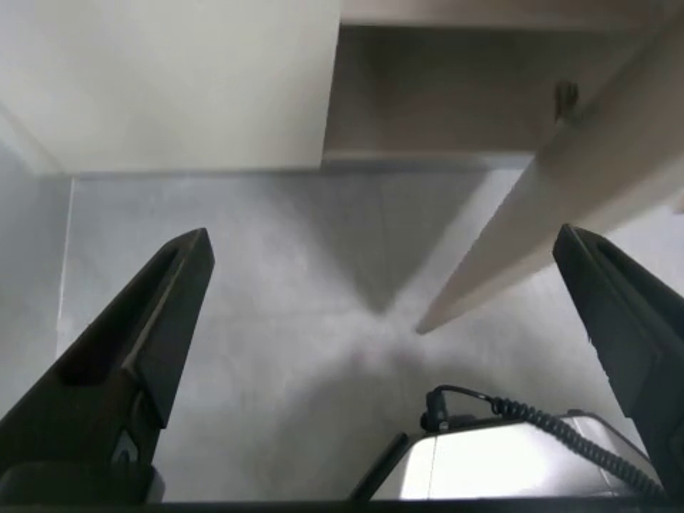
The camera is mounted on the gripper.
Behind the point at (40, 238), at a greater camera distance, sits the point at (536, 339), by 13.2cm.
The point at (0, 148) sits 62.4cm from the camera.
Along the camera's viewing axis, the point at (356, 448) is 76.4cm out.
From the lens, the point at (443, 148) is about 79.4cm away.
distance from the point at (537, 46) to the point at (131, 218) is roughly 77.5cm
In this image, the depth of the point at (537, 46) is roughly 80.4cm.
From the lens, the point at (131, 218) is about 82.6cm away.
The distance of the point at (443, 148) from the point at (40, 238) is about 66.3cm.
